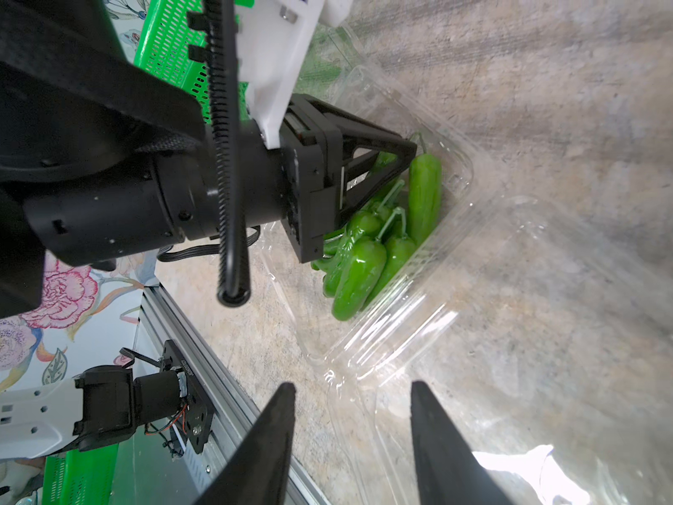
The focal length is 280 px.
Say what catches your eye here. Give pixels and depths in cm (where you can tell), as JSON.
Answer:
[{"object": "hinged lid", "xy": [525, 305], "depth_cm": 16.2}, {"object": "small green peppers", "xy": [358, 270], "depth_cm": 18.4}, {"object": "open clear container", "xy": [298, 305]}]

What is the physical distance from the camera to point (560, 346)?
0.150 m

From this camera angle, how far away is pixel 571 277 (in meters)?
0.148

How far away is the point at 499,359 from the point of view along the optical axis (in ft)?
0.560

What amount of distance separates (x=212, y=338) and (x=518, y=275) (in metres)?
0.412

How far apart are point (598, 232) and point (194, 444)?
520 millimetres

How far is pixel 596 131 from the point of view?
144mm

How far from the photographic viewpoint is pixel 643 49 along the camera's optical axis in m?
0.132

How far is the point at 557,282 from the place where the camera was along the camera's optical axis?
6.01 inches

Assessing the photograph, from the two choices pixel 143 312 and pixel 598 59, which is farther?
pixel 143 312

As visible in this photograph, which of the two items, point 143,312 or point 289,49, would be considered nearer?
point 289,49

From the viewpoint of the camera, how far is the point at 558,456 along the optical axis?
0.149 meters

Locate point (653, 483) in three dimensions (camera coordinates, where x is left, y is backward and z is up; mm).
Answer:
(-145, -125, -98)

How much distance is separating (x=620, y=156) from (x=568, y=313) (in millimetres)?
81

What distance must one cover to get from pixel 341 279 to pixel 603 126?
6.72 inches

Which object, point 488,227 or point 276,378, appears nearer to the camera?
point 488,227

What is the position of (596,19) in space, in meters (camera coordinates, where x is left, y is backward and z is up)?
(-0.146, -0.146, 0.121)

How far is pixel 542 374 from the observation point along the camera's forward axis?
6.11 inches
